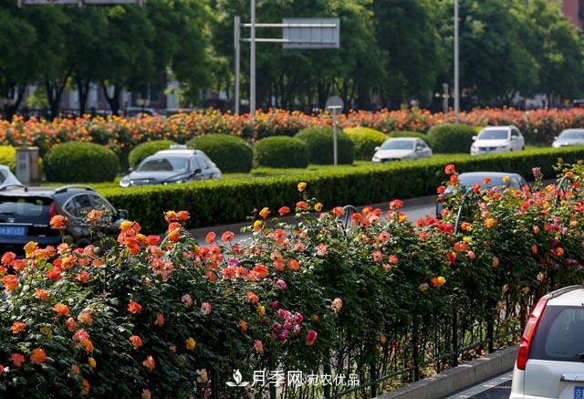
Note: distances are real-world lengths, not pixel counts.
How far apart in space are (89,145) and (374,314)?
1324 inches

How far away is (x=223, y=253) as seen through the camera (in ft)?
35.9

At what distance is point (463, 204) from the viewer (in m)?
14.5

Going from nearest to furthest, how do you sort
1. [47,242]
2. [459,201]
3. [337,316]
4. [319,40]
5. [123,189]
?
[337,316] < [459,201] < [47,242] < [123,189] < [319,40]

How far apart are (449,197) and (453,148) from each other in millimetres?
50860

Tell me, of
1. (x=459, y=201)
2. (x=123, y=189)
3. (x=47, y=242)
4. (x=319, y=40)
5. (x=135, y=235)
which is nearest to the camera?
(x=135, y=235)

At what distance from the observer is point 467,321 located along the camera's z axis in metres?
13.9

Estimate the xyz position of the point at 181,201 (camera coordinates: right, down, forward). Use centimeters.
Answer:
(-246, 4, 3148)

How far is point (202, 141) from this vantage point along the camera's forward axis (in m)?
49.0

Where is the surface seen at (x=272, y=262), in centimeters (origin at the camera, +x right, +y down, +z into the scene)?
(-15, 47, 1055)

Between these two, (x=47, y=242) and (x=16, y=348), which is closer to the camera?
(x=16, y=348)

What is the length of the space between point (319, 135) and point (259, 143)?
3.79 m

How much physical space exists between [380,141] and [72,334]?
53.5 metres

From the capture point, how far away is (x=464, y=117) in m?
76.2

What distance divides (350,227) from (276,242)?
1648 millimetres

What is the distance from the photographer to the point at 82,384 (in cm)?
780

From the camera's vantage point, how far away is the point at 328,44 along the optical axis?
54.6 metres

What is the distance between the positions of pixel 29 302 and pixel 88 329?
14.5 inches

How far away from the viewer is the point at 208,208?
3244cm

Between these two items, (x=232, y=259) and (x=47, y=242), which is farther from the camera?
(x=47, y=242)

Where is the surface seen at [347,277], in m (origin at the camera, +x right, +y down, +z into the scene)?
(0.44, 0.62, 11.31)

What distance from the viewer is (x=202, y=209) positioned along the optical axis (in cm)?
3225

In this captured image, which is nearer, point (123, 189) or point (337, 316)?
point (337, 316)
